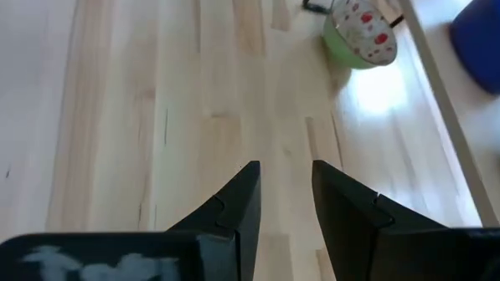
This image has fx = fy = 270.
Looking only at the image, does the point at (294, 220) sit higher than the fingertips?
No.

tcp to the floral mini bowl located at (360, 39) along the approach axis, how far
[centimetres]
35.0 centimetres or so.

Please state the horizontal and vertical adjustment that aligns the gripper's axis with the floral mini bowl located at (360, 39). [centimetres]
In the end effector's frame, pointing the fingers straight at the floral mini bowl located at (360, 39) calls for a shift of 13.6 centimetres to the right and 3.8 centimetres up.

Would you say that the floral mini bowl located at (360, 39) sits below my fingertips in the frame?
No.

